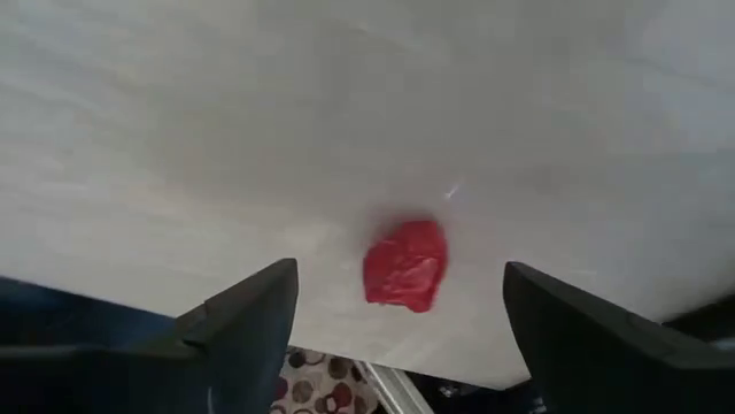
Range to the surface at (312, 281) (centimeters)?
18.0cm
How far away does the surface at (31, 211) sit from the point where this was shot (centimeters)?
16.1cm
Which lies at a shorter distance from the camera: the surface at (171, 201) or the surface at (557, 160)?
The surface at (557, 160)
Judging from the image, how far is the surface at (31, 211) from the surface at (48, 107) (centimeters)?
7.3cm
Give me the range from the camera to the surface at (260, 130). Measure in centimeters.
11.2cm
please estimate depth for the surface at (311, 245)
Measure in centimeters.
15.6cm
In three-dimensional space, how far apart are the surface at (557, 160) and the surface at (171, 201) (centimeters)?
13.6cm
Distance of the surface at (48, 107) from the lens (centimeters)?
11.5cm
